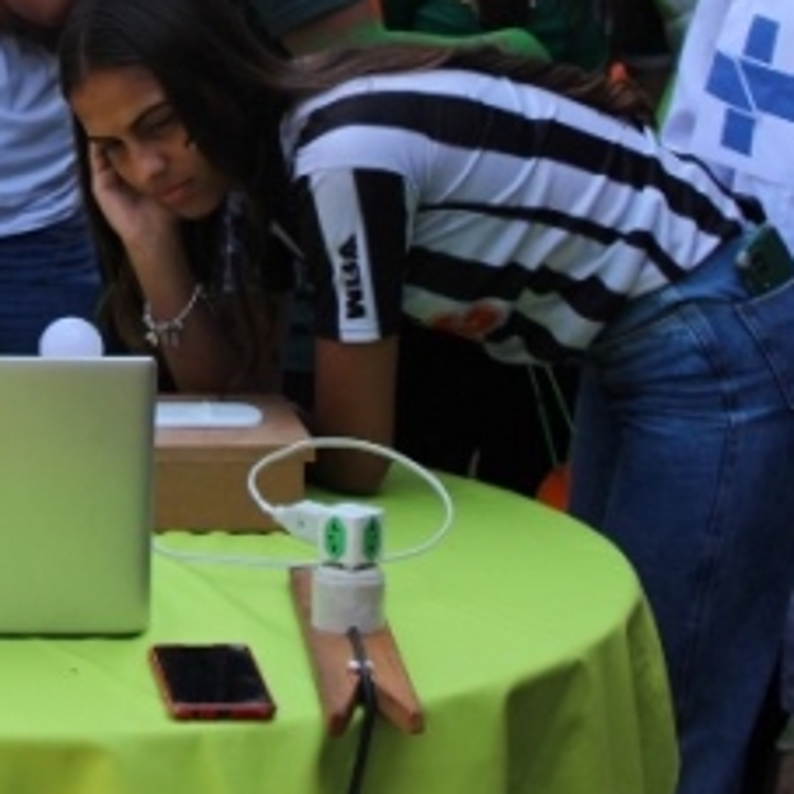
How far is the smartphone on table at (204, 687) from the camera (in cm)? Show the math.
Edges: (156, 684), (267, 684)
Physical size ≈ 10.0 cm
Size in the image = 267 - 156 = 111 px
Focal length ≈ 2490 px
Depth = focal length · physical size / size in the image = 2490 · 10.0 / 111 = 224.3 cm
